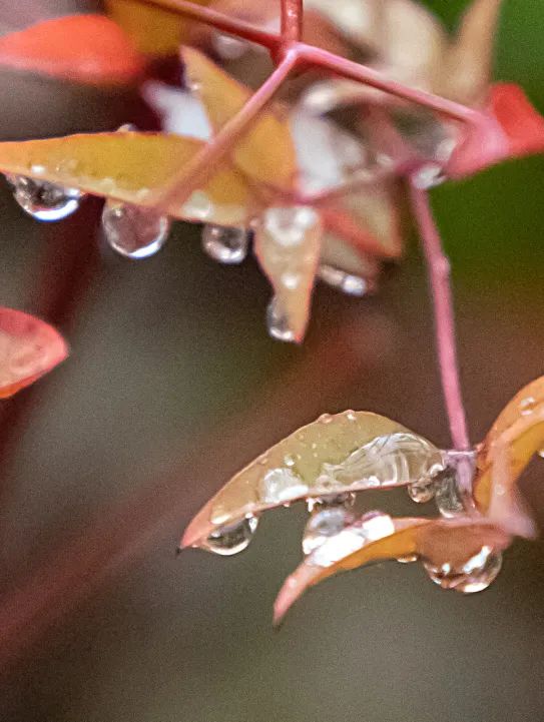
The curved leaf near 320,469 lies at roughly eight centimetres from the camera.
The distance separating the curved leaf near 320,469 and the pink stem near 442,314 is roughly three centimetres.
The photo places the orange leaf near 261,135 at a depth of ten centimetres.
